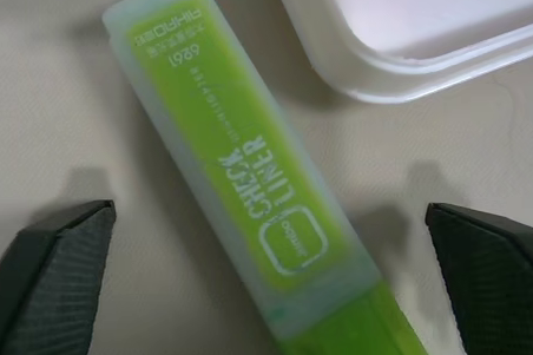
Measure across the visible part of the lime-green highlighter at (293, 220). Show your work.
Real size ≈ 2.3 cm
Endpoints: (230, 257), (333, 198)
Apparent size = √((333 − 230)² + (257 − 198)²) = 119 px
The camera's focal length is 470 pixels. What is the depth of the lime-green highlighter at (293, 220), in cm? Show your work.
Distance = focal length × real size / apparent size = 470 × 2.3 / 119 = 9.1 cm
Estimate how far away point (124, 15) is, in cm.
9.8
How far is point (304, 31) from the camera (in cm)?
10.4
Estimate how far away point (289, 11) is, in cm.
10.6
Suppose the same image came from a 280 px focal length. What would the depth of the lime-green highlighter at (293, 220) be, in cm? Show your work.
Distance = focal length × real size / apparent size = 280 × 2.3 / 119 = 5.4 cm
